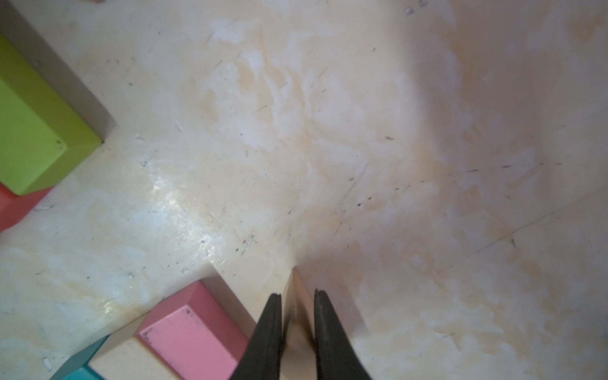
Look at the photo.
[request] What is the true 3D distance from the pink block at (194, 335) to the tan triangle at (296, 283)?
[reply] approximately 5.3 centimetres
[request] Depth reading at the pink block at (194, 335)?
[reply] approximately 10.2 centimetres
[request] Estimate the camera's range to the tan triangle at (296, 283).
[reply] approximately 11.3 centimetres
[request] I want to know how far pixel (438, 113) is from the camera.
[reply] approximately 9.6 centimetres
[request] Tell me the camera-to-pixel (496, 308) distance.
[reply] approximately 13.1 centimetres
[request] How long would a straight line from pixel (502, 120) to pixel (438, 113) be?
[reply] approximately 3.2 centimetres
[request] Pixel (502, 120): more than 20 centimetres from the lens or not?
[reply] nope
